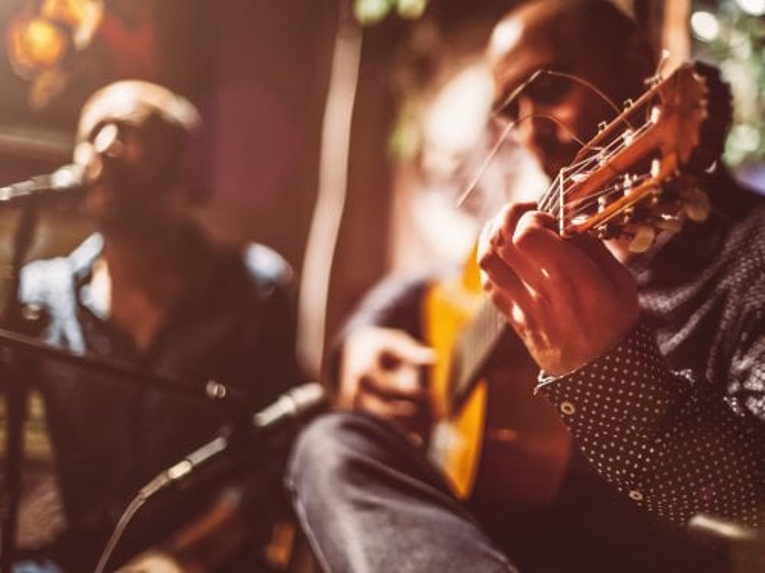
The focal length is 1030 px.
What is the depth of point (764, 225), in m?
1.240
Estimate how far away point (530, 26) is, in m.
1.360
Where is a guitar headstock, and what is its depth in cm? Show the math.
Pixel: (647, 161)
Edge pixels: (571, 234), (724, 83)
Apparent size = √((724 - 571)² + (234 - 83)²) = 215 px
True size ≈ 20.3 cm
Distance = focal length · true size / apparent size = 1030 · 20.3 / 215 = 97.3 cm
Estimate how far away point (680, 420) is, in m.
1.087
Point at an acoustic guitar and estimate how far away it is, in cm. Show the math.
Pixel: (600, 207)
Edge pixels: (435, 460), (710, 69)
Apparent size = √((710 - 435)² + (460 - 69)²) = 478 px
True size ≈ 47.6 cm
Distance = focal length · true size / apparent size = 1030 · 47.6 / 478 = 102.6 cm
